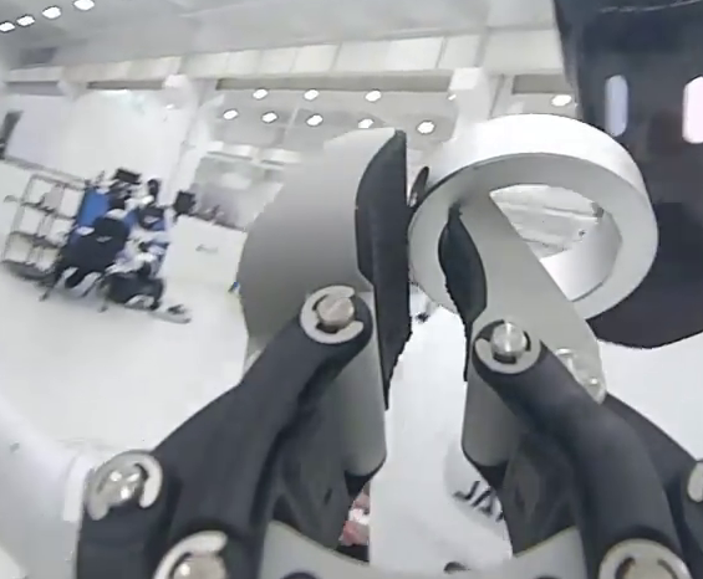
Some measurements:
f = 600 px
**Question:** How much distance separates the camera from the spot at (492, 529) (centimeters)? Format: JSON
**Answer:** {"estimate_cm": 29.8}

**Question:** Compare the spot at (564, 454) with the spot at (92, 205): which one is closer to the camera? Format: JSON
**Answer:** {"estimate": "spot at (564, 454)"}

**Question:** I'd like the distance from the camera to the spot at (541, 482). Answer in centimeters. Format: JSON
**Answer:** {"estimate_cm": 8.4}

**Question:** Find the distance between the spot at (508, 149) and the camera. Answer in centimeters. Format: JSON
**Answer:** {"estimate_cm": 11.4}

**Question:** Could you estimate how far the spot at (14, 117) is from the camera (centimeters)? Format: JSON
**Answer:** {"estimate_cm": 721.6}

